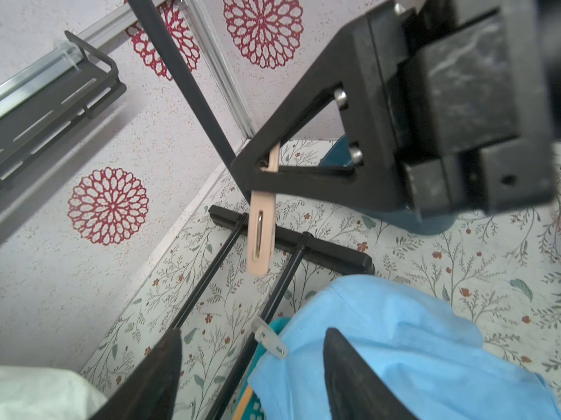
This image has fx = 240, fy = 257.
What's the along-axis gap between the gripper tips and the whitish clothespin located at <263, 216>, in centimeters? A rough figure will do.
5
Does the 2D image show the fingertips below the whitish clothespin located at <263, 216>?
yes
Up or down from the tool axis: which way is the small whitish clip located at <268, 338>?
down
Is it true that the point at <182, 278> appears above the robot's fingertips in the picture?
yes
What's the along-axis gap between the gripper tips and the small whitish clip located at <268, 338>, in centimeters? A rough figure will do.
8
